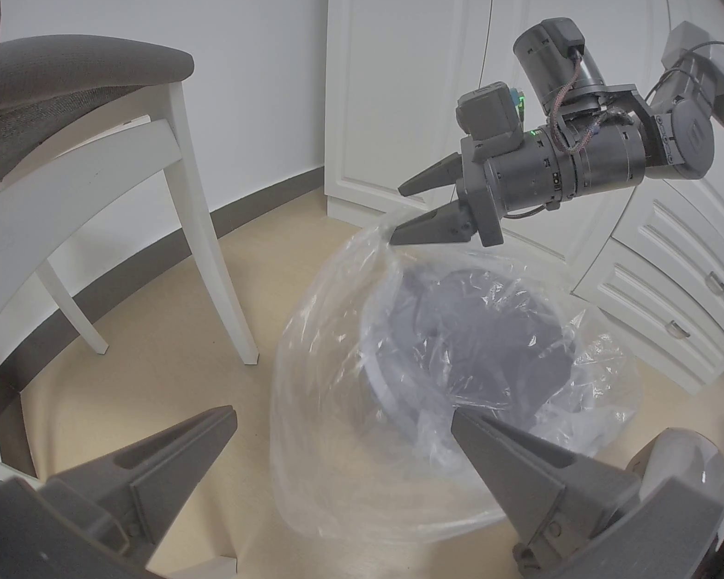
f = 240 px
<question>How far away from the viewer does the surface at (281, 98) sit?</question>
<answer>63.7 cm.</answer>
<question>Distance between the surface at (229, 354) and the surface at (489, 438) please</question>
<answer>44.9 cm.</answer>
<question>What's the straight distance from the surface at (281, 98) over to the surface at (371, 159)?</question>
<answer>40.0 cm.</answer>
